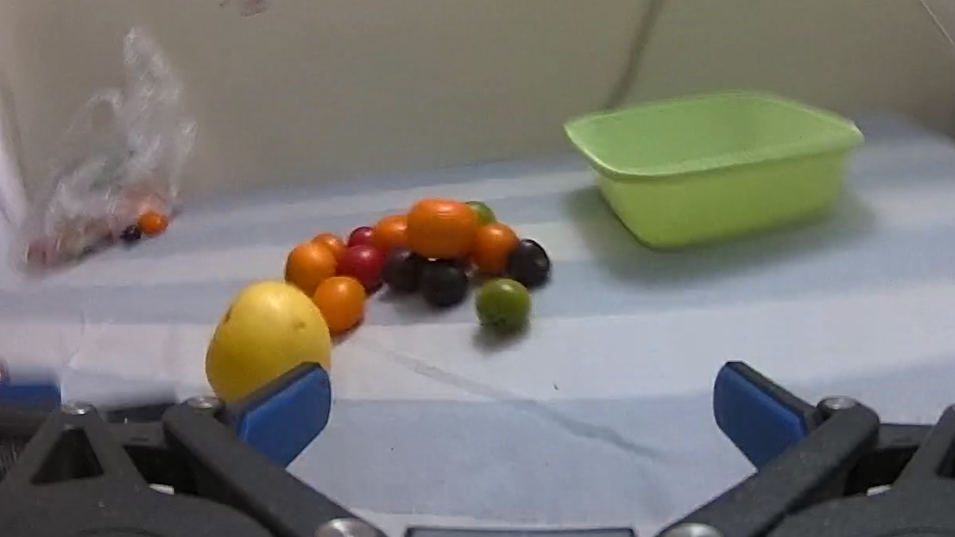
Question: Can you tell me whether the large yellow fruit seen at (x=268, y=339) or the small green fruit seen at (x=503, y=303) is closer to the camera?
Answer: large yellow fruit

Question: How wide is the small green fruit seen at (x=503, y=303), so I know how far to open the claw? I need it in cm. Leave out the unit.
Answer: 2.6

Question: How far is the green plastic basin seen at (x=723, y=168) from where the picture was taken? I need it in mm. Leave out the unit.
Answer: 284

